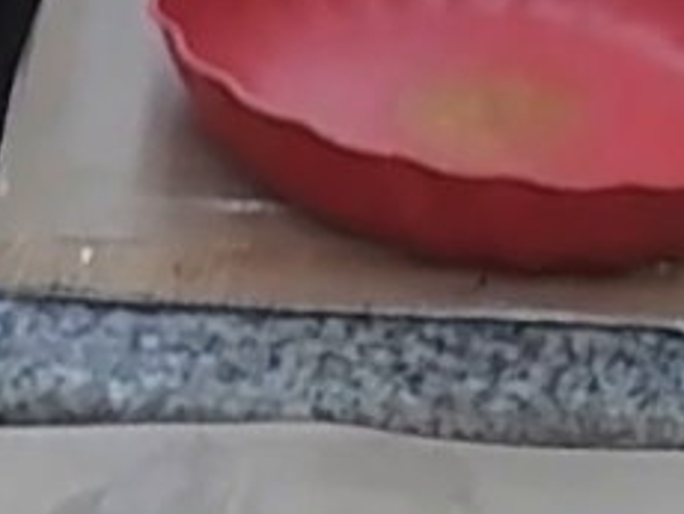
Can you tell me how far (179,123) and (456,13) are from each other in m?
0.147

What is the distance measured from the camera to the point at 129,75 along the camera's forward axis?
0.623 metres

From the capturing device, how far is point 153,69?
612 mm

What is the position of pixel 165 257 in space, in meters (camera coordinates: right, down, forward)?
(-0.053, 0.000, 0.515)

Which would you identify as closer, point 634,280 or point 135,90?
point 634,280

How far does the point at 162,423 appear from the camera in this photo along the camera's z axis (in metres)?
0.468

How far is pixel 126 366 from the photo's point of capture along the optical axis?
1.587 feet

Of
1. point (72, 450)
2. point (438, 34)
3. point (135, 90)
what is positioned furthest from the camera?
point (438, 34)

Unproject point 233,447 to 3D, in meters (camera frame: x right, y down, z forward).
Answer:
(-0.029, 0.052, 0.462)

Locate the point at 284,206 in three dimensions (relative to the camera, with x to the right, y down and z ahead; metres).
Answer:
(-0.018, -0.016, 0.530)

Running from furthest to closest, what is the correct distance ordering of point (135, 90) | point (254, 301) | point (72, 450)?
point (135, 90)
point (254, 301)
point (72, 450)

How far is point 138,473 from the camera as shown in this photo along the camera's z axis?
17.75 inches

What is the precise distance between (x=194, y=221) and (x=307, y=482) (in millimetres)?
119

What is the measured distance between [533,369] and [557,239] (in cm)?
3.9

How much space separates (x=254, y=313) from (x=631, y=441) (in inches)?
4.60

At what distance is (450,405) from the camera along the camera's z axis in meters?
0.479

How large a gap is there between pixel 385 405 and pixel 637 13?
9.87 inches

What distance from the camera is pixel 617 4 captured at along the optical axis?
2.183ft

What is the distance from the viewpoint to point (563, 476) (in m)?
0.466

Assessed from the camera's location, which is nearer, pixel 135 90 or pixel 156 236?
pixel 156 236

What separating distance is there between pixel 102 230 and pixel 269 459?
0.369ft

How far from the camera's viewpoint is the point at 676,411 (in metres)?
0.486
